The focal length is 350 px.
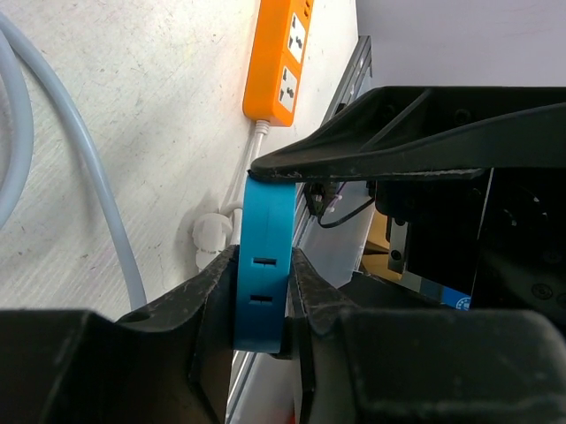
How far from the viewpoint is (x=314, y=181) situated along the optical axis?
0.361 feet

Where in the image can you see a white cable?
(108,203)

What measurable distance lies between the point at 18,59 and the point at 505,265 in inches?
8.72

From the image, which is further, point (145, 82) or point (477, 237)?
point (145, 82)

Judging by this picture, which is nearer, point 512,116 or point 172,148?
point 512,116

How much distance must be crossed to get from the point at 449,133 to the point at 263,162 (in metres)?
0.058

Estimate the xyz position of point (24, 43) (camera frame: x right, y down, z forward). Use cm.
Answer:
(-10.8, -7.4, 14.7)

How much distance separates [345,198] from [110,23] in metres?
0.566

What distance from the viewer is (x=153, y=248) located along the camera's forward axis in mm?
243

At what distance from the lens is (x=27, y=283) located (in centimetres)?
16.8

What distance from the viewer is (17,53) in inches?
5.83

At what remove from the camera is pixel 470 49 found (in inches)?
24.71

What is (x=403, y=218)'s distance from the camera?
165 mm

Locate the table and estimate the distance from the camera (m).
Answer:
(133,88), 0.205 m

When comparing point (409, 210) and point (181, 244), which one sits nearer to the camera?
point (409, 210)

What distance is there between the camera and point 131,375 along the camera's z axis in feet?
0.161

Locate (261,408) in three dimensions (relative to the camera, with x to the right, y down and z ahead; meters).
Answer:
(-0.021, 0.273, 0.487)

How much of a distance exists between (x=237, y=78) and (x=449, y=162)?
239mm

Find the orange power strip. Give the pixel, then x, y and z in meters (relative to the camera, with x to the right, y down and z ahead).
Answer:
(281, 62), at (0.005, -0.136, 0.308)

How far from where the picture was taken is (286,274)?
11.4cm
